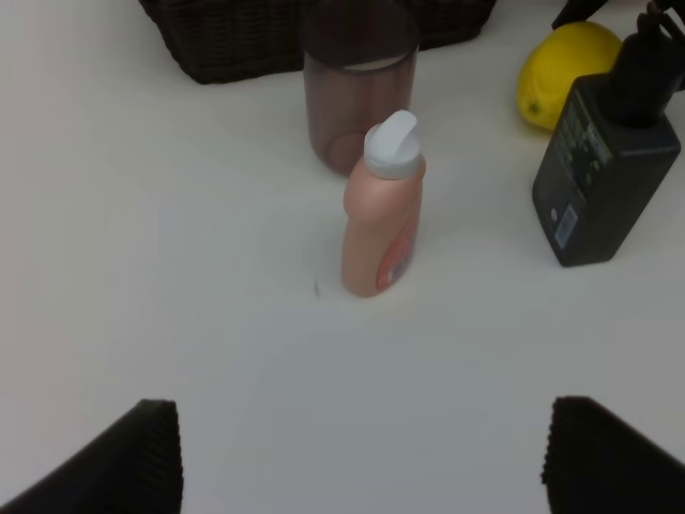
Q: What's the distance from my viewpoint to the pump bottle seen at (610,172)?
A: I'd estimate 30 cm.
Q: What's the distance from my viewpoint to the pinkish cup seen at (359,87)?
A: I'd estimate 33 cm.
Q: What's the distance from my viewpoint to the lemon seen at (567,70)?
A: I'd estimate 38 cm.
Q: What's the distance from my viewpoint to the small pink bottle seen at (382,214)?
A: I'd estimate 30 cm.
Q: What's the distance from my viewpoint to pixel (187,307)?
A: I'd estimate 35 cm.
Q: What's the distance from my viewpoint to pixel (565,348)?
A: I'd estimate 34 cm.
